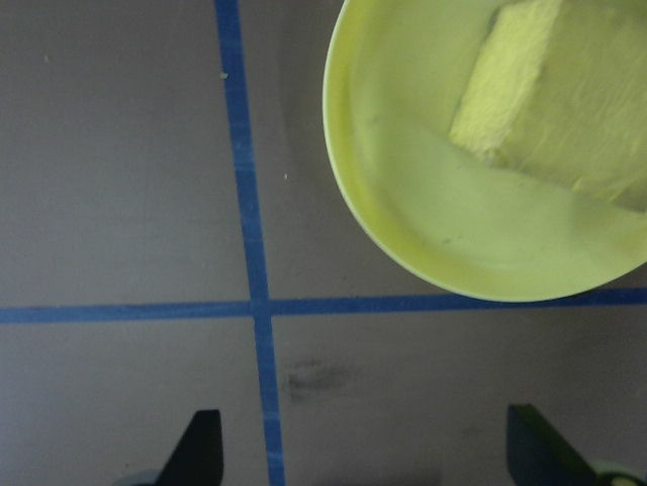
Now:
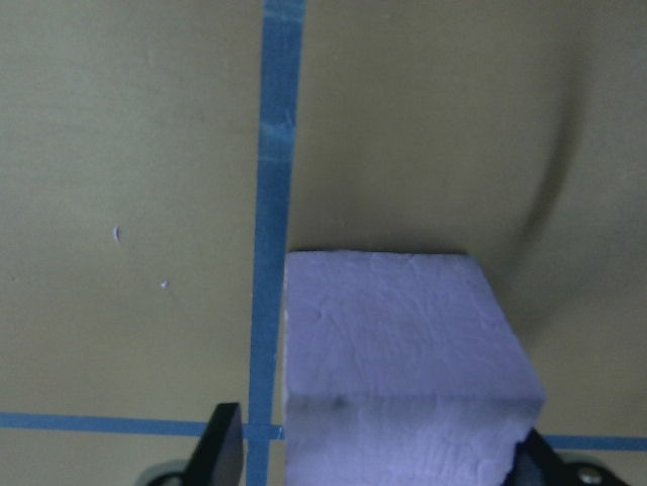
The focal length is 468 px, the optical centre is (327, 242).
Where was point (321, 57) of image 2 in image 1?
[289, 427]
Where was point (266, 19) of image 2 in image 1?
[263, 418]
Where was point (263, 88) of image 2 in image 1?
[265, 441]
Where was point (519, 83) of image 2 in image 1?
[380, 427]
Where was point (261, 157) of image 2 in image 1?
[268, 466]
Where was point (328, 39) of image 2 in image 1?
[290, 422]
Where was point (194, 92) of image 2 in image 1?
[235, 445]
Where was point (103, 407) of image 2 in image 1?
out of view
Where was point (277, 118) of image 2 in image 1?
[273, 451]
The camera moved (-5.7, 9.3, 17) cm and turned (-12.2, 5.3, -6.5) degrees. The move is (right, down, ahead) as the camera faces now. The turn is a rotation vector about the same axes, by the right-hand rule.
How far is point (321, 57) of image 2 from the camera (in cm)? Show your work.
Same point in image 1: (289, 427)
Lens distortion: small
Without the rotation = (289, 427) rotated by (12.2, -5.3, 6.5) degrees = (234, 313)
Shift in y = 313 − 57 = 256 px
Pixels from centre = 313 − 242 = 71 px
Depth = (focal length × move down − pixels from centre × move ahead) ÷ shift = (468 × 9.3 − 71 × 17) ÷ 256 = (4352.4 − 1207) ÷ 256 = 3145.4 ÷ 256 = 12.3 cm
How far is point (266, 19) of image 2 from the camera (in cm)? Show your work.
Same point in image 1: (263, 418)
Lens distortion: small
Without the rotation = (263, 418) rotated by (12.2, -5.3, 6.5) degrees = (209, 303)
Shift in y = 303 − 19 = 284 px
Pixels from centre = 303 − 242 = 61 px
Depth = (focal length × move down − pixels from centre × move ahead) ÷ shift = (468 × 9.3 − 61 × 17) ÷ 284 = (4352.4 − 1037) ÷ 284 = 3315.4 ÷ 284 = 11.7 cm
